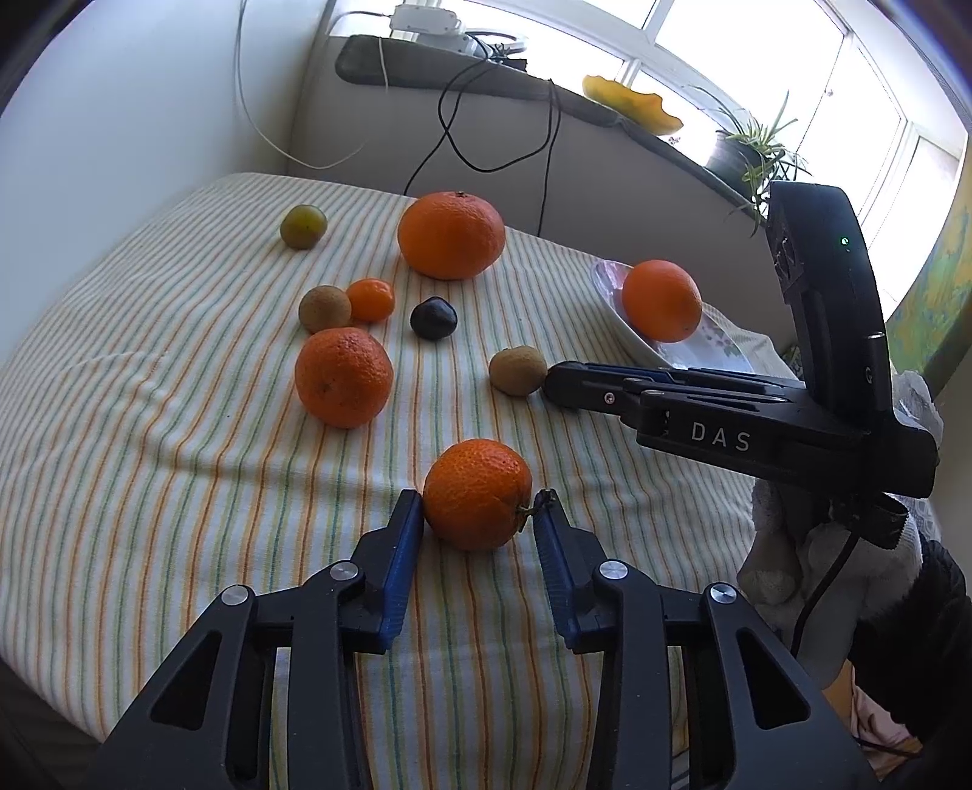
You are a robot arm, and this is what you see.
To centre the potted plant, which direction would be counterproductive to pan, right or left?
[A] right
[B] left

[B]

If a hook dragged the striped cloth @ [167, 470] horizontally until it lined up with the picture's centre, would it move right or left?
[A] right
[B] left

[A]

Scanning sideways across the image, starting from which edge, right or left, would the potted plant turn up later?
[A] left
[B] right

[A]

